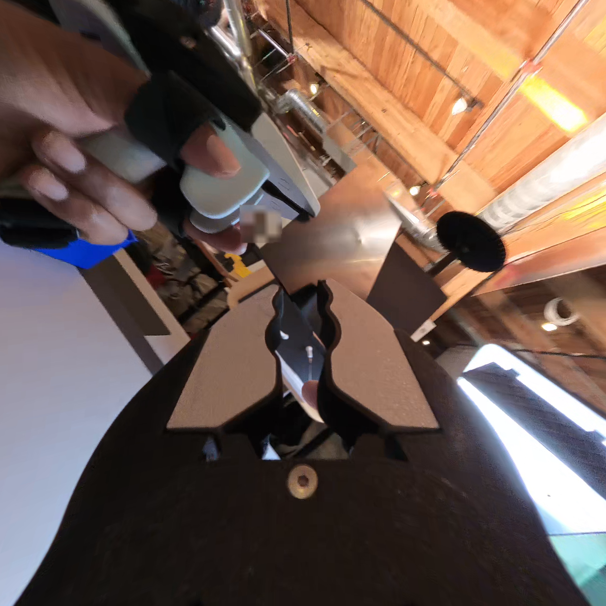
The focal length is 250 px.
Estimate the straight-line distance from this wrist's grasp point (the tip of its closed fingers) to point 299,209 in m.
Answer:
0.050

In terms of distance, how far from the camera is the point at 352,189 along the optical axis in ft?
0.565

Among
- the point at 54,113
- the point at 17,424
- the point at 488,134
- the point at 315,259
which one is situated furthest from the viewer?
the point at 488,134

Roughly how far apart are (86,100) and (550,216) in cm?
273.6

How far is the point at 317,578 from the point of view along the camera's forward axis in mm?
39

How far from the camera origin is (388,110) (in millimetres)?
3028

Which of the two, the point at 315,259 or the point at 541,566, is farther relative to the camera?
the point at 315,259

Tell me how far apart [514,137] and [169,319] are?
10.728 feet

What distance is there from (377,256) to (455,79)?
3.321 metres

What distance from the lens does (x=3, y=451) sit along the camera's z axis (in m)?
0.204

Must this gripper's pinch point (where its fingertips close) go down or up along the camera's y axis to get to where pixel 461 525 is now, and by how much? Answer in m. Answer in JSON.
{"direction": "down", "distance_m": 0.047}

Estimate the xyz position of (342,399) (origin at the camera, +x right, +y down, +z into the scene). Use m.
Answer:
(0.011, 0.026, 0.069)

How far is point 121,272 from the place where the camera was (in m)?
0.562

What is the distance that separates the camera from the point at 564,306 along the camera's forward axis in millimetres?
2891

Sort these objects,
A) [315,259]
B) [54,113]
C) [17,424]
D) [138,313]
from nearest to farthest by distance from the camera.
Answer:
[54,113]
[315,259]
[17,424]
[138,313]

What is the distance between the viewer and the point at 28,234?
0.392 feet

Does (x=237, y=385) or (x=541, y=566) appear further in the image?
(x=237, y=385)

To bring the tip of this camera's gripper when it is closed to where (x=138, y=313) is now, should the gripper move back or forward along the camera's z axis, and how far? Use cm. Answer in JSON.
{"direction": "forward", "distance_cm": 35.9}

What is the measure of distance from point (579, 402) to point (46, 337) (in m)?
0.675

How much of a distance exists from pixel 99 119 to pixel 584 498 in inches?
21.68

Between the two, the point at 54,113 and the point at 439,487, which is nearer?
the point at 439,487

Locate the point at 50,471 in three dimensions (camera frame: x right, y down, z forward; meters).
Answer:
(-0.218, 0.145, 0.219)

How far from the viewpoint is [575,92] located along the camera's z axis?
1605 millimetres

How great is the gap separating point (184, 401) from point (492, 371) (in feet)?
1.474

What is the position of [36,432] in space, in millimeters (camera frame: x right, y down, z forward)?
(-242, 117, 230)

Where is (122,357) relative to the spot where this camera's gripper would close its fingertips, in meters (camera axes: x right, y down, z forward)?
(-0.273, 0.091, 0.241)

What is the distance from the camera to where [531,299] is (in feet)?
11.563
